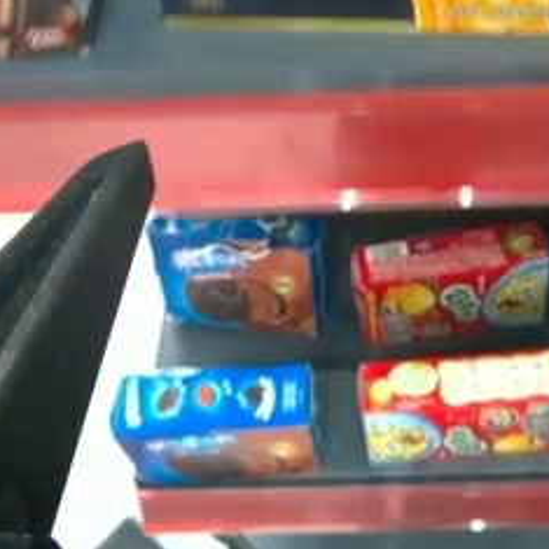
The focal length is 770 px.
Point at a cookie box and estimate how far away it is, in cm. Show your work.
Position in the image: (234, 265)
Edges: (160, 275), (321, 275)
Apparent size = 321 - 160 = 161 px
Physical size ≈ 12.6 cm
Depth = focal length * physical size / apparent size = 770 * 12.6 / 161 = 60.3 cm
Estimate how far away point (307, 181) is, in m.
0.260
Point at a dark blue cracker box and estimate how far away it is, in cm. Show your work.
Position in the image: (213, 424)
Edges: (113, 430), (311, 420)
Apparent size = sqrt((311 - 113)^2 + (430 - 420)^2) = 198 px
Physical size ≈ 13.1 cm
Depth = focal length * physical size / apparent size = 770 * 13.1 / 198 = 50.9 cm
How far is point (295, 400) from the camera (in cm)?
50.3
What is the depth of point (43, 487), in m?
0.090
